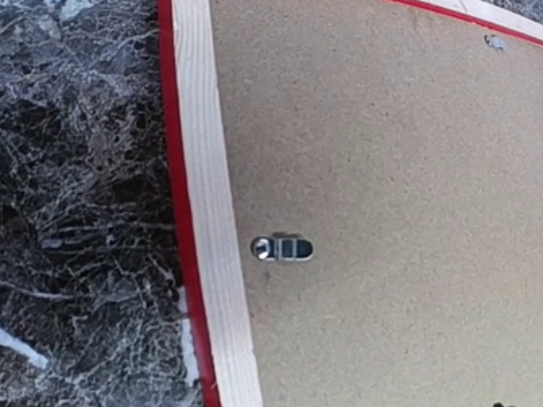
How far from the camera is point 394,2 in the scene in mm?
221

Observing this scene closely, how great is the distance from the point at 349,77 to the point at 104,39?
0.349 feet

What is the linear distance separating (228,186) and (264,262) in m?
0.03

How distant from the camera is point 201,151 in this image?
156 millimetres

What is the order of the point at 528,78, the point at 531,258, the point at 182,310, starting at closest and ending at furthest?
the point at 182,310 → the point at 531,258 → the point at 528,78

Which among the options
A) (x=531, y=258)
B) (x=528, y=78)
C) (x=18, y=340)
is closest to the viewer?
(x=18, y=340)

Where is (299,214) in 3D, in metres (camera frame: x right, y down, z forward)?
(0.011, 0.004, 0.179)

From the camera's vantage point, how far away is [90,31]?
16.1 cm

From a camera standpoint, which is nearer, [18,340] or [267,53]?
[18,340]

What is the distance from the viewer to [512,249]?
0.24m

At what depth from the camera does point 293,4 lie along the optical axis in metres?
0.19

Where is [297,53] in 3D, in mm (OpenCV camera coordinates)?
(11, -63, 188)

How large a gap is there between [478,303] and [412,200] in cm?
7.1

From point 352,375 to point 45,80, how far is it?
0.17 m

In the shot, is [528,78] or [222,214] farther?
[528,78]

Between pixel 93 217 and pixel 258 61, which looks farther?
pixel 258 61

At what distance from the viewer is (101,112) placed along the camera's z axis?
160mm

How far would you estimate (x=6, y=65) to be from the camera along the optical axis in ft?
0.47

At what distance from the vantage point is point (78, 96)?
0.16 meters

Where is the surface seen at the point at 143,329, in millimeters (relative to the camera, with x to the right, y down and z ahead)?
(-46, 45, 158)

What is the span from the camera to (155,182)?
0.547 ft

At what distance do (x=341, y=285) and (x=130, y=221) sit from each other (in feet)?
0.28

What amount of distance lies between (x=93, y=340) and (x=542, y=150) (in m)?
0.29
